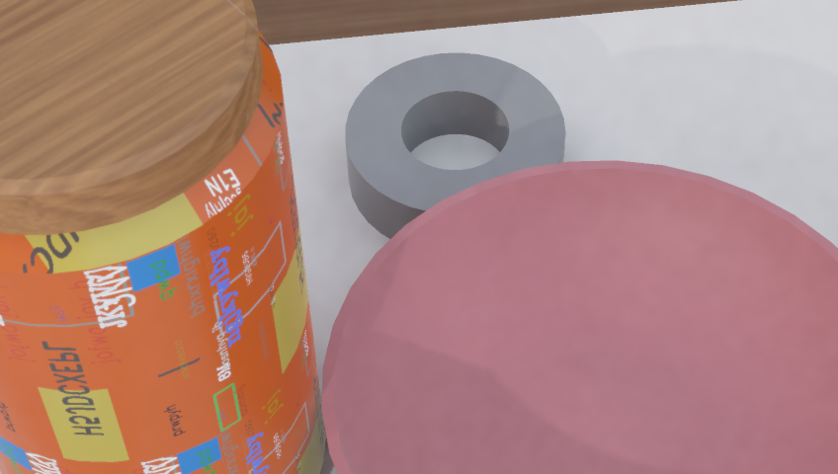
### Could you check if the spot at (403, 202) is closer to the camera than 20 cm? Write 1 for yes and 0 for no.
0

### Depth ordering question: the spot at (759, 145) in front of the spot at (93, 203) relative to the camera? Write 1 for yes and 0 for no.
0

### Which object, the spot at (462, 331) or the spot at (595, 32), has more distance to the camera?
The spot at (595, 32), it's more distant.

### Estimate the true distance between the spot at (821, 196) and the spot at (777, 316).
About 6.3 cm apart.

